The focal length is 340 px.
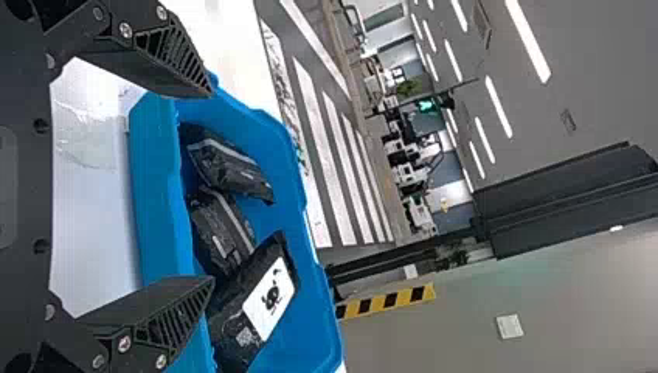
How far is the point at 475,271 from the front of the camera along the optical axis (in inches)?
88.60

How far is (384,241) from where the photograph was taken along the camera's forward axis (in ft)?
18.167

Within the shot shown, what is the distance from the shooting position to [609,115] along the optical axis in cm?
309.5

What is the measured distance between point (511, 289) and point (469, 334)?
1.271 feet

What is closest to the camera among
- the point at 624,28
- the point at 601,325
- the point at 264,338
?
the point at 264,338

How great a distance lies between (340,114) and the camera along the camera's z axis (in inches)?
216.82

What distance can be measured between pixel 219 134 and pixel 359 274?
2.168 m

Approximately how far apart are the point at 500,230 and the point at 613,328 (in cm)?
110.3

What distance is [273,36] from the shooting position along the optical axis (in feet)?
11.319

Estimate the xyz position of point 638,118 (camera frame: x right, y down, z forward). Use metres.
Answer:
(2.480, -0.539, 2.725)

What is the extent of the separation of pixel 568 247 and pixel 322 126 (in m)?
2.743

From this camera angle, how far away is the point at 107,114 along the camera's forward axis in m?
0.298

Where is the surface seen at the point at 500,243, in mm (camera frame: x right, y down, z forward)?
(768, 269, 1550)

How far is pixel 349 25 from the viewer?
26.054 feet

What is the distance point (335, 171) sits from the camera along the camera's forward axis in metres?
4.033

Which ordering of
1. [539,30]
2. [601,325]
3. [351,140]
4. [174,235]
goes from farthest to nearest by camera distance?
[351,140]
[539,30]
[601,325]
[174,235]

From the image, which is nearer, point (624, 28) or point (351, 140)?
point (624, 28)

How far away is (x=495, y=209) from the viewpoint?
154.9cm

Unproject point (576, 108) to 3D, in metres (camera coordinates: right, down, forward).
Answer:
(2.616, -0.831, 3.607)

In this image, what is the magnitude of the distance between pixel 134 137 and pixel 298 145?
2.824 meters

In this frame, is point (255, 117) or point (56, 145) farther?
point (255, 117)

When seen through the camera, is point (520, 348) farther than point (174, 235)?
Yes

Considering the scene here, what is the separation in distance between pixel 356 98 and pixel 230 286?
22.954 ft
